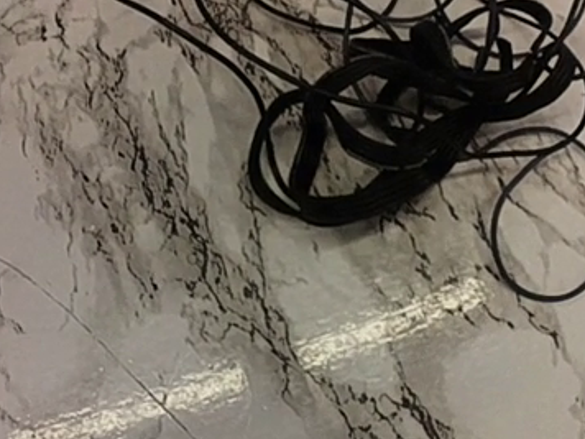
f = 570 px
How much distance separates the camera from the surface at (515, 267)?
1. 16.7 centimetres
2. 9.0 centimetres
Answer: 1
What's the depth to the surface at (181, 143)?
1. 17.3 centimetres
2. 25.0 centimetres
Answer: 1
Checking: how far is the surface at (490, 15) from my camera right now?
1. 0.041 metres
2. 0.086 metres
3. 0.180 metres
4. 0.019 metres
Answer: 3
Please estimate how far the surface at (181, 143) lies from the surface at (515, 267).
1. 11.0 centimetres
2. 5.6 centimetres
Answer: 1
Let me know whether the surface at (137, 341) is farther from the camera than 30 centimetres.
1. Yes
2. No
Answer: 2
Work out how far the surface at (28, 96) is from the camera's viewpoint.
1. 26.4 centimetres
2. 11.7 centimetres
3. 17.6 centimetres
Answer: 3
